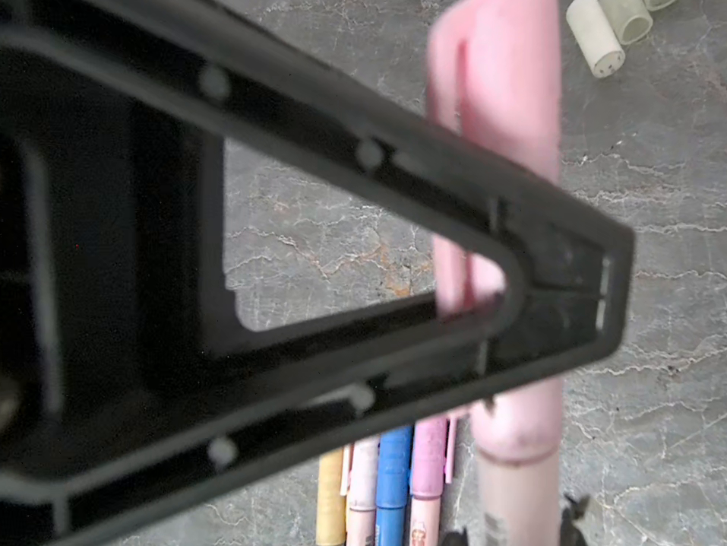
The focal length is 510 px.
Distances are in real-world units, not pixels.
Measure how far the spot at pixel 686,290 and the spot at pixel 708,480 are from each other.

6.4 centimeters.

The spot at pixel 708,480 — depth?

15.7 centimeters.

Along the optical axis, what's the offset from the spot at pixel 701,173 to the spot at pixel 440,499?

4.6 centimeters.

